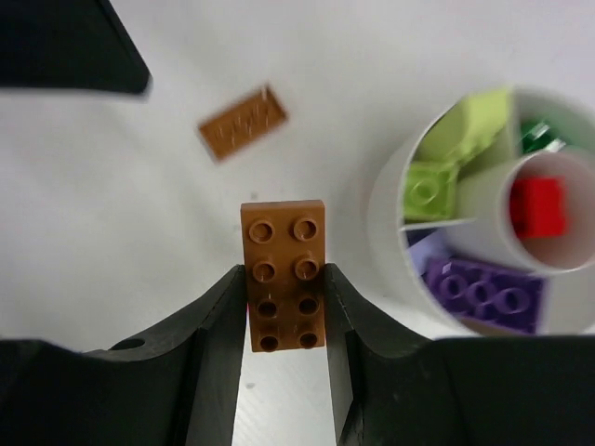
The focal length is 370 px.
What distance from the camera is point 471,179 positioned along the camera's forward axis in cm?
20.7

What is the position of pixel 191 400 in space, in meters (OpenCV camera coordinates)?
(-0.021, 0.033, 0.069)

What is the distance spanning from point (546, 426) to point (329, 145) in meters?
0.28

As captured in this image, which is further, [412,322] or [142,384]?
[412,322]

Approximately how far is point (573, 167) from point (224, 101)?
235mm

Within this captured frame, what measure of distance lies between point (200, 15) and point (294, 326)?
0.26 m

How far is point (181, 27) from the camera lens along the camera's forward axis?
0.29 meters

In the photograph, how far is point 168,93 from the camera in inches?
11.22

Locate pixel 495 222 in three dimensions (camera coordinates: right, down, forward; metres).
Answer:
(0.098, -0.002, 0.182)

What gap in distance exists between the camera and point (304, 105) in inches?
11.58

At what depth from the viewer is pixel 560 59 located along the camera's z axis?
0.32m

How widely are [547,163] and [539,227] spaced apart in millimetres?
33

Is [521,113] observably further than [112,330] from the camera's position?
No

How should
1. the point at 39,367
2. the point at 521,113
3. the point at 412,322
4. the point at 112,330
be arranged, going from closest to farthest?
the point at 39,367, the point at 521,113, the point at 112,330, the point at 412,322

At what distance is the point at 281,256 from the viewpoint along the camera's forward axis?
0.473 ft

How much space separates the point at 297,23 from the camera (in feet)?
0.98

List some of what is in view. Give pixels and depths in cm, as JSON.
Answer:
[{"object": "round white tub", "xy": [386, 214], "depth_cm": 21.3}, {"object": "orange-brown two-by-four lego", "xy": [283, 237], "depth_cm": 14.2}, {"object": "red brick", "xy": [537, 206], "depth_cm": 19.1}]

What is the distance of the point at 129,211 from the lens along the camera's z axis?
0.908 ft
